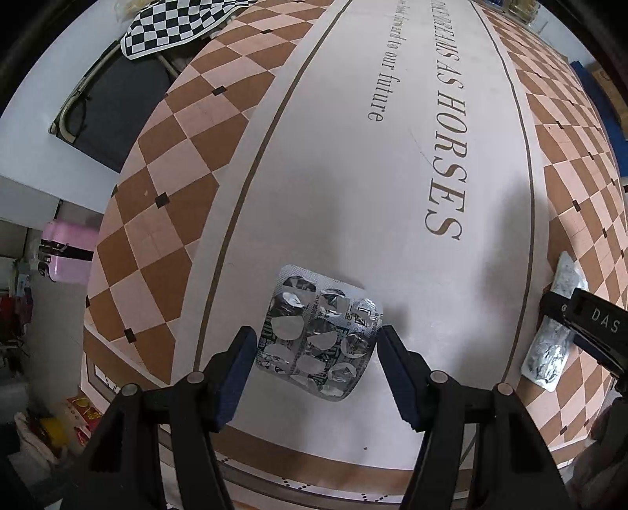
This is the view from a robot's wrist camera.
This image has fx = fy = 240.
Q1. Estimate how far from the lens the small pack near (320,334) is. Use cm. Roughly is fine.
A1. Around 11 cm.

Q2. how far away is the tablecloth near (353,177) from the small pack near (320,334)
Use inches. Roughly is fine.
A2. The distance is about 4 in.

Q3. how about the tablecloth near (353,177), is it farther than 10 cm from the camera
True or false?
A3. true

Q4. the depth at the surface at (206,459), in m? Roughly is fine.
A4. Approximately 0.04 m.

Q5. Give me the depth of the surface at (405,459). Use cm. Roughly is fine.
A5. Roughly 13 cm from the viewpoint.

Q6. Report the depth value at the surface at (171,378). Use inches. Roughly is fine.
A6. It's 6 in away.

